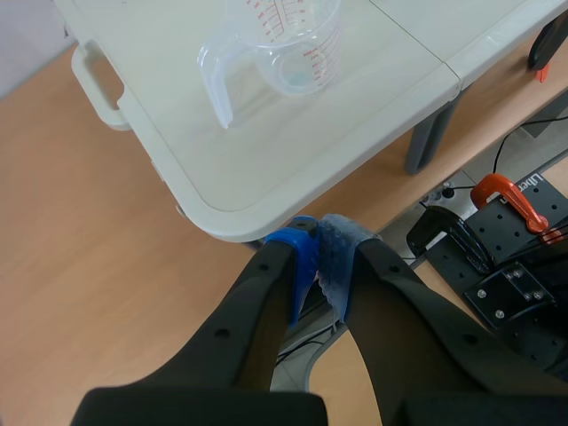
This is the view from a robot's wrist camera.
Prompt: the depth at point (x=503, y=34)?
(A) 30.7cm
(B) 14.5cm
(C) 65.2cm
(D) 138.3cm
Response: (A) 30.7cm

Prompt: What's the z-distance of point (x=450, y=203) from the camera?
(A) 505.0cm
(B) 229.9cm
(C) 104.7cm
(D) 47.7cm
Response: (C) 104.7cm

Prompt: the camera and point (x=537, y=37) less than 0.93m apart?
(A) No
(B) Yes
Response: (B) Yes

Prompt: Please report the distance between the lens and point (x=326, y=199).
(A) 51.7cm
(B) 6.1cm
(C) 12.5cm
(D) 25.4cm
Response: (A) 51.7cm

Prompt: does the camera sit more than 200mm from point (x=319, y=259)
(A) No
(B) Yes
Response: (A) No

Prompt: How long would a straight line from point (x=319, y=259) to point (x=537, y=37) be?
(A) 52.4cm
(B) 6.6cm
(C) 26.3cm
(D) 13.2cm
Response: (A) 52.4cm

